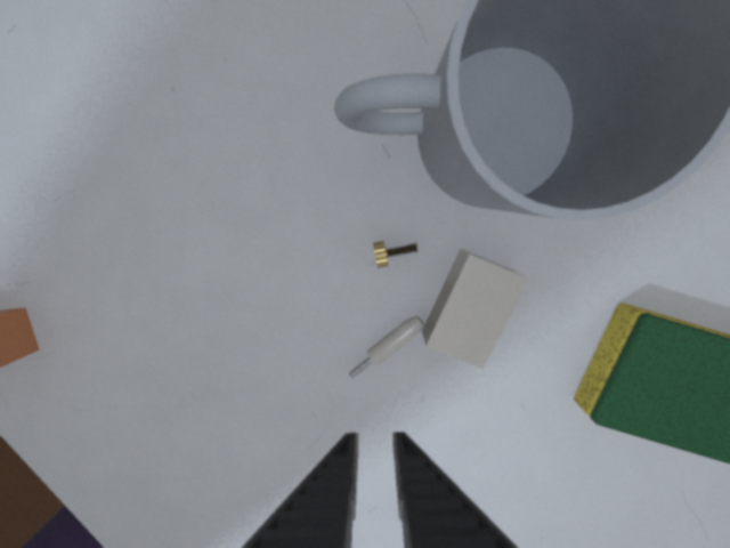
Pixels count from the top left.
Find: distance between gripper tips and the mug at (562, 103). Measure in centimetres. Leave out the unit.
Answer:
18.1
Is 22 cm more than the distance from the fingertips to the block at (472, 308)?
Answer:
yes
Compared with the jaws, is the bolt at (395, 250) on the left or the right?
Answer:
right
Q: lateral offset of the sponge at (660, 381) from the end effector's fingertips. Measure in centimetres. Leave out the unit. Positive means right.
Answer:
+14.9
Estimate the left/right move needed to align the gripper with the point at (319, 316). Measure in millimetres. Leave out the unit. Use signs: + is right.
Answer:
-32
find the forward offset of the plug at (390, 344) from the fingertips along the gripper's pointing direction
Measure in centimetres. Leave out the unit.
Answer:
10.0
